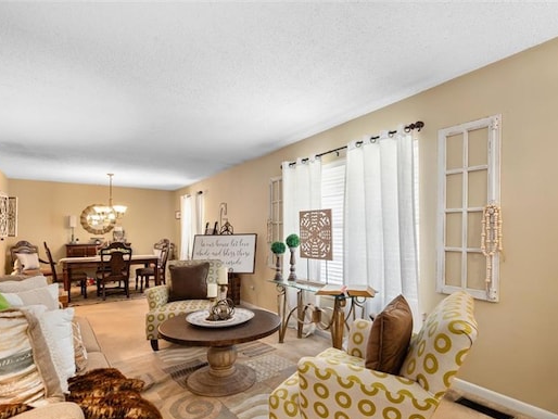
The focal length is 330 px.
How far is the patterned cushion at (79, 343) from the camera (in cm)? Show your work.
Edges: (77, 321), (81, 372)
Real span ≈ 30.0 cm
Span in pixels = √((81 - 77)² + (372 - 321)²) = 51 px
Distance = focal length × real span / span in pixels = 330 × 30.0 / 51 = 194.1 cm
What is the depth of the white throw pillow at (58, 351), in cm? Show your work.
Edges: (58, 308), (62, 393)
Real span ≈ 38.8 cm
Span in pixels = √((62 - 58)² + (393 - 308)²) = 85 px
Distance = focal length × real span / span in pixels = 330 × 38.8 / 85 = 150.6 cm
